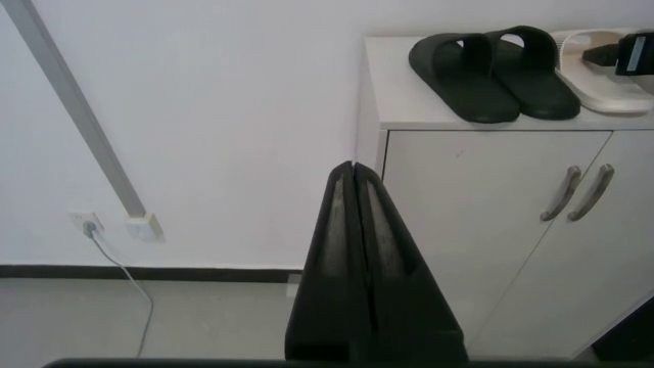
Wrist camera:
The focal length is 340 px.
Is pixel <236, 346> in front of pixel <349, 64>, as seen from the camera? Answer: no
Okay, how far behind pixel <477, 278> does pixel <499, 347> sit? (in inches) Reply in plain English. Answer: It's 8.3 inches farther away.
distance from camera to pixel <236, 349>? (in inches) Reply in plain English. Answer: Roughly 38.8 inches from the viewpoint.
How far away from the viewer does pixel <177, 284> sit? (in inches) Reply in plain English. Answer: It's roughly 43.8 inches from the lens.
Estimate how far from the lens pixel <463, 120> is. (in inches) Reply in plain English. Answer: The camera is 14.8 inches from pixel <463, 120>.
